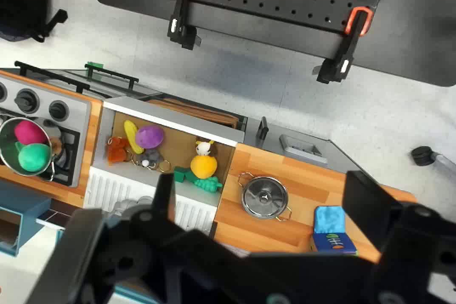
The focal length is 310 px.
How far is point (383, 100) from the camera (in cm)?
112.4
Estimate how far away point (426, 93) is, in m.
1.100
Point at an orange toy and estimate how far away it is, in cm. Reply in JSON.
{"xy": [117, 154], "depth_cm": 78.4}
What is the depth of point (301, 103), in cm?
116.7
